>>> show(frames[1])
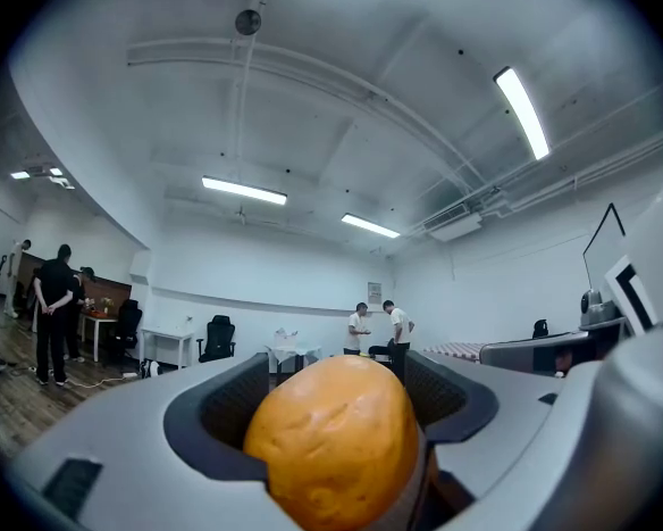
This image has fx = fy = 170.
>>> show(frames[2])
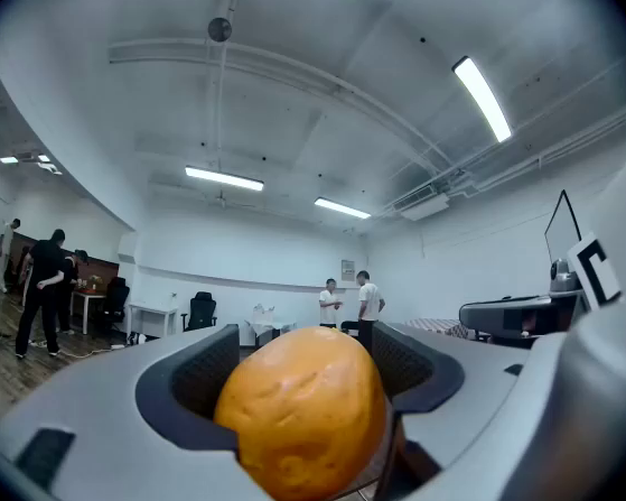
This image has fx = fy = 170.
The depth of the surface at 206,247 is twelve feet.
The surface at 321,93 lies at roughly five feet from the camera.
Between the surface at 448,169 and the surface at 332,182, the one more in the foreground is the surface at 448,169.
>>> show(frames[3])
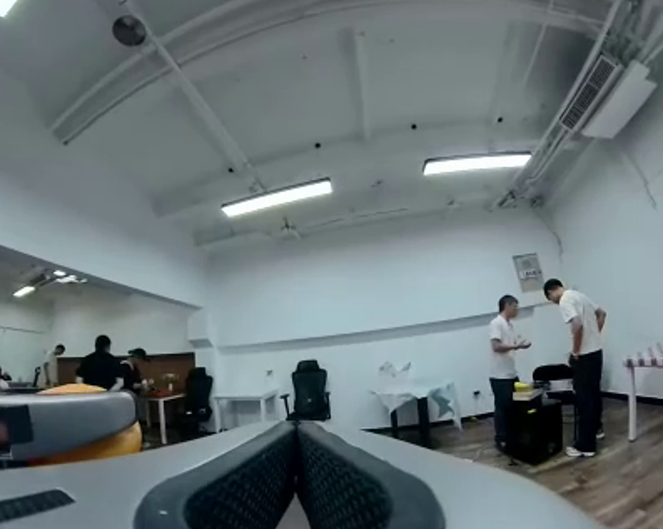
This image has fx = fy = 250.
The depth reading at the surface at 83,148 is seven feet.
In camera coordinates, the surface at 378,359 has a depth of twelve feet.
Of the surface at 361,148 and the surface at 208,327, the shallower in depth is the surface at 361,148.
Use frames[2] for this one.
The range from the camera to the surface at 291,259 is fourteen feet.
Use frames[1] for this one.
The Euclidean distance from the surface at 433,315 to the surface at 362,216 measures ten feet.
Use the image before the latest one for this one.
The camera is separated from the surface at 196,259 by eleven feet.
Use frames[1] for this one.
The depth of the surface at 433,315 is twelve feet.
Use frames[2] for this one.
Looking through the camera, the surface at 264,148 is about nine feet away.
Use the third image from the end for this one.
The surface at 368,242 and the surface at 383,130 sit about ten feet from each other.
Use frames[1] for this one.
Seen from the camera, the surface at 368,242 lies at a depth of sixteen feet.
